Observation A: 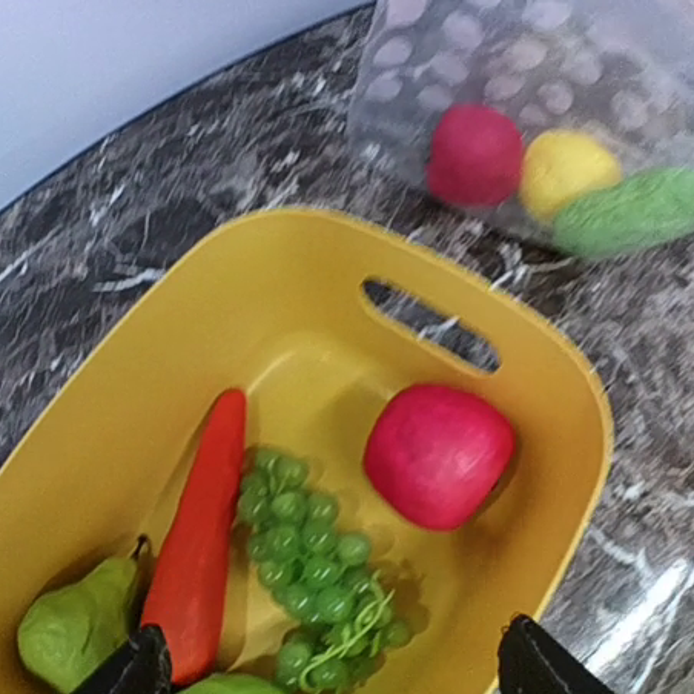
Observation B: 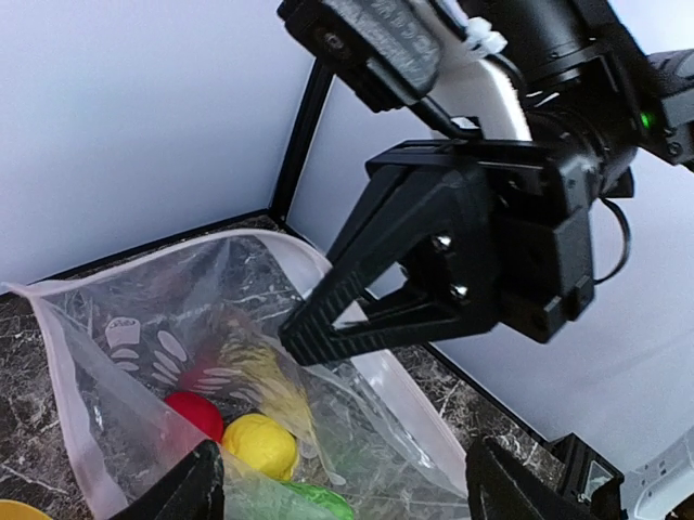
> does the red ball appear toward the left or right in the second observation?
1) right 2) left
2
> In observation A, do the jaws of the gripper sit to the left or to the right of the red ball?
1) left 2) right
1
